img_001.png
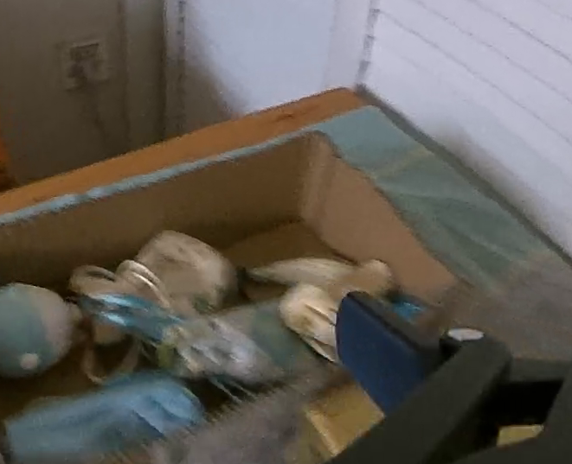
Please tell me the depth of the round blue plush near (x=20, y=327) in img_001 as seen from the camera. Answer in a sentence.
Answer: The round blue plush near (x=20, y=327) in img_001 sits about 27.2 cm away.
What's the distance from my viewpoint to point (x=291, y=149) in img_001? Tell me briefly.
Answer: 36.6 cm or so.
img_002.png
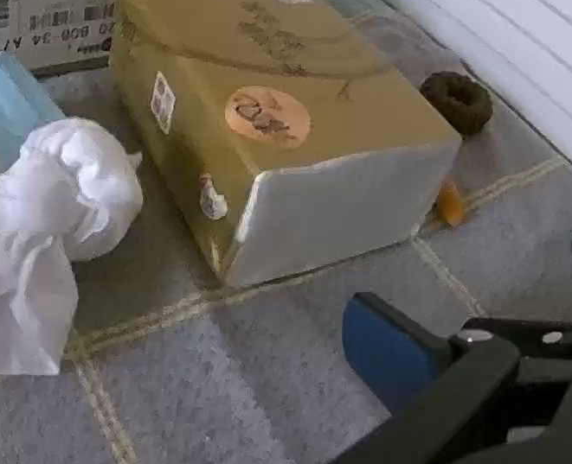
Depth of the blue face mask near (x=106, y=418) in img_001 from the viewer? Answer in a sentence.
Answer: The blue face mask near (x=106, y=418) in img_001 sits about 25.2 cm away.
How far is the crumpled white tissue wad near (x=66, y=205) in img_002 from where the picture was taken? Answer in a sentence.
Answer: The depth is 18.6 cm.
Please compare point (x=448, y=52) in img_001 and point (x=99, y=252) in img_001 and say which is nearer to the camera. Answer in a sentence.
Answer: Point (x=99, y=252) in img_001 is closer to the camera.
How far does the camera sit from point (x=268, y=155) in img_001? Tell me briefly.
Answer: 36.0 cm or so.
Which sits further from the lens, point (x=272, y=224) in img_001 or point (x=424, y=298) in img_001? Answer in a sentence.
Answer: The farther one is point (x=272, y=224) in img_001.
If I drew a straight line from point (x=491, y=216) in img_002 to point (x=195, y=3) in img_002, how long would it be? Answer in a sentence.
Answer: My estimate is 17.4 cm.
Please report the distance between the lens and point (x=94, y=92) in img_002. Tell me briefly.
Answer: Approximately 29.0 cm.
